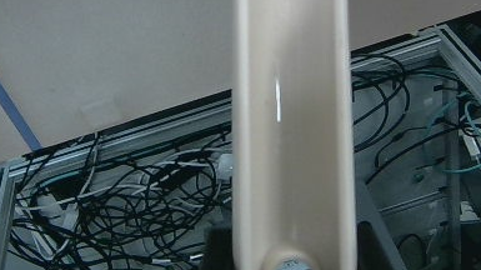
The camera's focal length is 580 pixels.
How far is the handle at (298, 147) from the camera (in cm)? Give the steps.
Real span ~ 2.8 cm
Opposite edges: (235, 149), (351, 146)
Span in pixels = sqrt((351 - 235)**2 + (149 - 146)**2) = 116 px
Distance from the camera = focal length * real span / span in pixels = 580 * 2.8 / 116 = 14.0 cm
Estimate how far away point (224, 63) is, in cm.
50.4
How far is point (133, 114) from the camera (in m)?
0.516
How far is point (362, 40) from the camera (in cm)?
51.8
